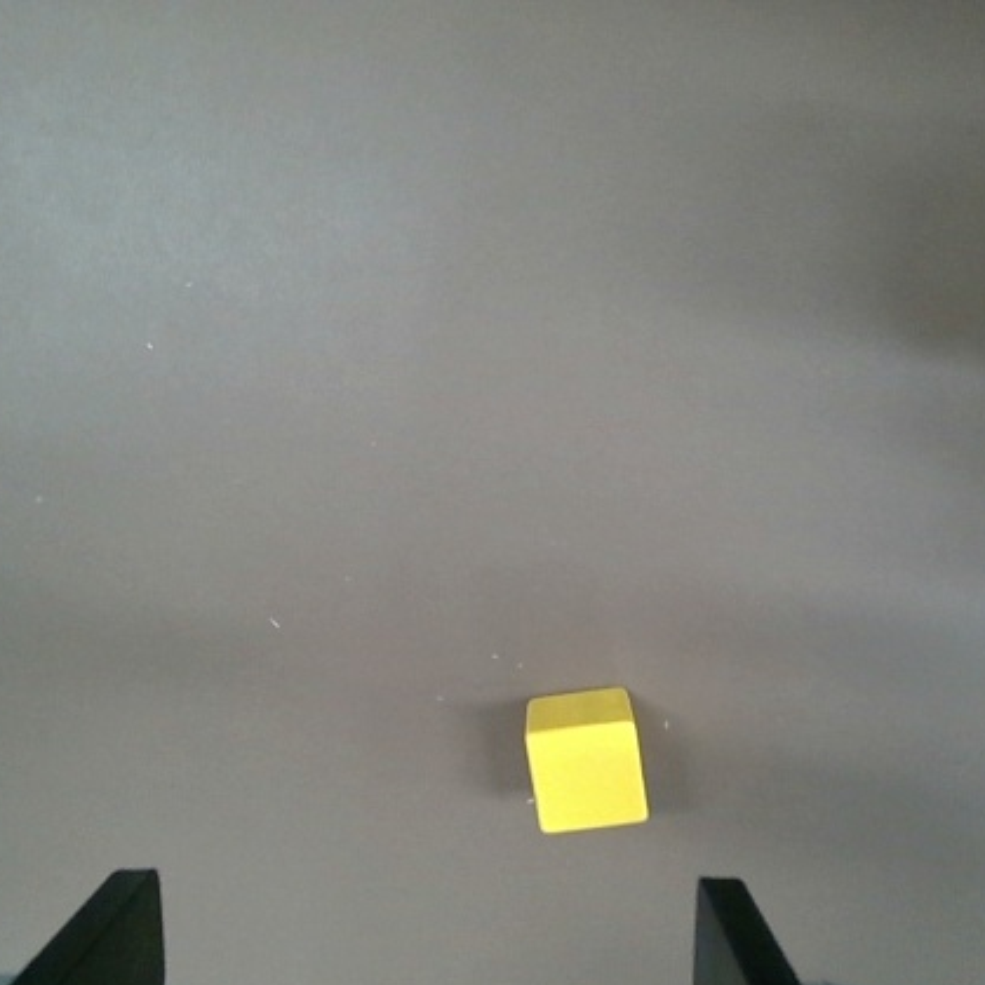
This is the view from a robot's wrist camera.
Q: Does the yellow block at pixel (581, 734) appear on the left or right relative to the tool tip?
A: right
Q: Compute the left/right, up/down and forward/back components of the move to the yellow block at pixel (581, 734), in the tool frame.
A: right 5.0 cm, then down 4.1 cm, then forward 23.5 cm
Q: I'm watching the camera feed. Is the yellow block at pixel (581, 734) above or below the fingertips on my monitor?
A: above
